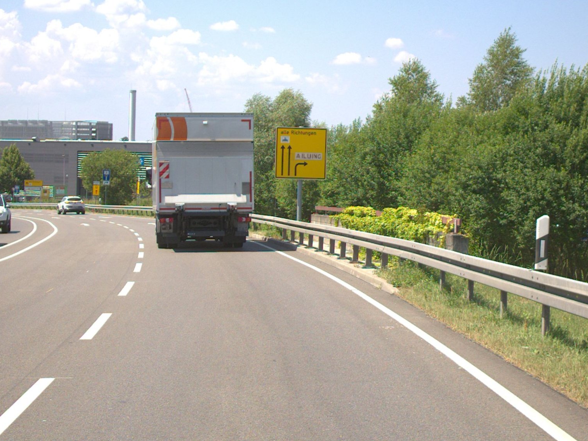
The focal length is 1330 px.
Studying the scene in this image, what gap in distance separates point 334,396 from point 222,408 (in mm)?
980

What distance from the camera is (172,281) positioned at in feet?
72.7

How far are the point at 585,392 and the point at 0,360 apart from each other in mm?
5117

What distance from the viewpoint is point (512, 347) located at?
12.7 meters

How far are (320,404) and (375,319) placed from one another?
641 cm

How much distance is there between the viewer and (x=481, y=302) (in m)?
17.3

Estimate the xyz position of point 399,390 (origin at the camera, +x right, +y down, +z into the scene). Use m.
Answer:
(0.81, 1.30, 10.22)

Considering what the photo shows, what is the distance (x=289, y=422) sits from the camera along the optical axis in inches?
346

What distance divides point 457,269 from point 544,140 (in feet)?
95.9

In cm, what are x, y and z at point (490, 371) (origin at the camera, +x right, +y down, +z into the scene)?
(167, 128, 1130)

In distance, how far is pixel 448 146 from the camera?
58682mm

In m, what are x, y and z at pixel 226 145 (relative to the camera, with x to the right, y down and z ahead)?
(-1.73, -1.89, 33.88)

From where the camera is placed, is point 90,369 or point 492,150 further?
point 492,150

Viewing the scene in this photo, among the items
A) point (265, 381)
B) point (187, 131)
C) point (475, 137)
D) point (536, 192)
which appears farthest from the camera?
point (475, 137)

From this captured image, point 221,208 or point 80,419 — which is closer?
point 80,419

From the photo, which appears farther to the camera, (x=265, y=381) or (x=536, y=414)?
(x=265, y=381)

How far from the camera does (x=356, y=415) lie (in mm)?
9222

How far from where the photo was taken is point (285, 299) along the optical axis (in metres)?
18.5

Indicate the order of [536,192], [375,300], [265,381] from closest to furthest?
[265,381] < [375,300] < [536,192]

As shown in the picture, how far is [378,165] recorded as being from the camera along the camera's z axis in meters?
65.6

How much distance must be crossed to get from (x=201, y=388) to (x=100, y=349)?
2.66 meters

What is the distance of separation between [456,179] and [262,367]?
41.6 meters

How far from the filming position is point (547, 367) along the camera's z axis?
11.3m
